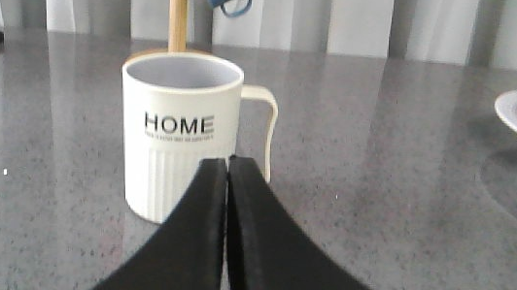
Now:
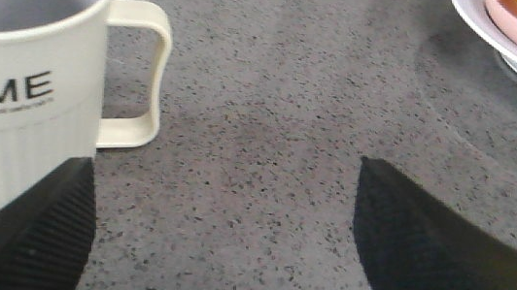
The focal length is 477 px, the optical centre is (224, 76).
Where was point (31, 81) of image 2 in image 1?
[204, 122]
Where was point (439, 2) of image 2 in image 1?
[494, 120]
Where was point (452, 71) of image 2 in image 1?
[505, 167]
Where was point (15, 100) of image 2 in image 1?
[195, 133]
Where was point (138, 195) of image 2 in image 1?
hidden
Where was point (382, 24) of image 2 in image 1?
[442, 135]
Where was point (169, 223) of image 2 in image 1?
hidden
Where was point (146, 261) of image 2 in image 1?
hidden
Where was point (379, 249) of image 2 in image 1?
on the gripper
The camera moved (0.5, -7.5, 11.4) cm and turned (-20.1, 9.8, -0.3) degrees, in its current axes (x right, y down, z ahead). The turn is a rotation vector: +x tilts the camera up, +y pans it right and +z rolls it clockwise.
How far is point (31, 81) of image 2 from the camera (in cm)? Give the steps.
Match in image 1: (204, 122)
Lens distortion: small
Without the rotation = (204, 122) rotated by (20.1, -9.8, 0.3) degrees = (118, -50)
Shift in y = -50 - 81 = -131 px
Pixels from centre = -50 - 76 = -126 px
Depth = (focal length * move down - pixels from centre * move ahead) / shift = (477 * (-7.5) - (-126) * 11.4) / (-131) = (-3577.5 - (-1436.4)) / (-131) = -2141.1 / (-131) = 16.3 cm
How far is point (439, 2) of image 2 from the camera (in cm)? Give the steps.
Match in image 1: (494, 120)
Lens distortion: small
Without the rotation = (494, 120) rotated by (20.1, -9.8, 0.3) degrees = (400, -46)
Shift in y = -46 - 2 = -48 px
Pixels from centre = -46 - 76 = -122 px
Depth = (focal length * move down - pixels from centre * move ahead) / shift = (477 * (-7.5) - (-122) * 11.4) / (-48) = (-3577.5 - (-1390.8)) / (-48) = -2186.7 / (-48) = 45.6 cm
